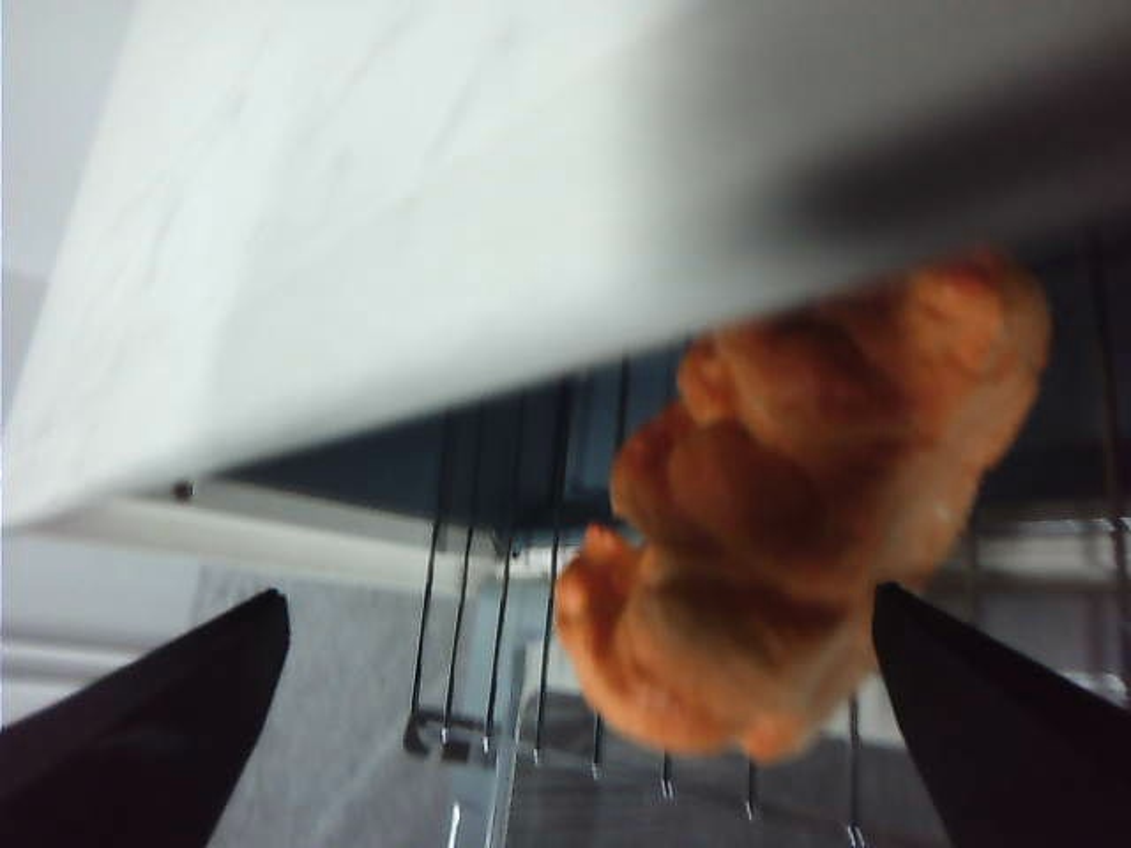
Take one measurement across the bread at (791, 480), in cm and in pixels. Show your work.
Real size ≈ 5.2 cm
Edge pixels: (674, 404), (930, 571)
Apparent size = √((930 - 674)² + (571 - 404)²) = 306 px
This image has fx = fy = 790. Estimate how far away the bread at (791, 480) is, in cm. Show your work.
Depth = focal length × real size / apparent size = 790 × 5.2 / 306 = 13.4 cm
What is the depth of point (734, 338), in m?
0.132
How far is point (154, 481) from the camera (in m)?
0.108
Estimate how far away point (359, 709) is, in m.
0.435
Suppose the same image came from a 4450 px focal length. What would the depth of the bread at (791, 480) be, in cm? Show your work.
Depth = focal length × real size / apparent size = 4450 × 5.2 / 306 = 75.6 cm
